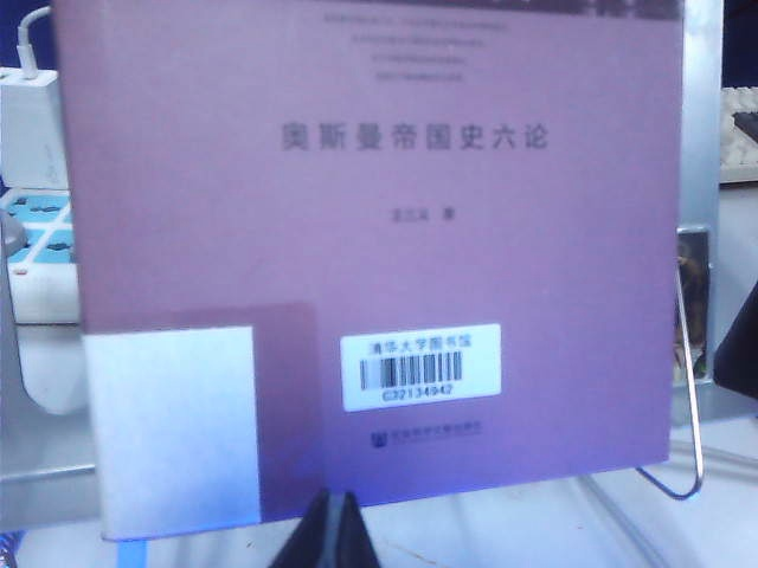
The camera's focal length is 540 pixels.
To be level with the purple book cover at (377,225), the gripper must still advance 5.2 centimetres.
To center the purple book cover on the tool axis, the gripper moves 0.6 centimetres to the right and 3.1 centimetres up.
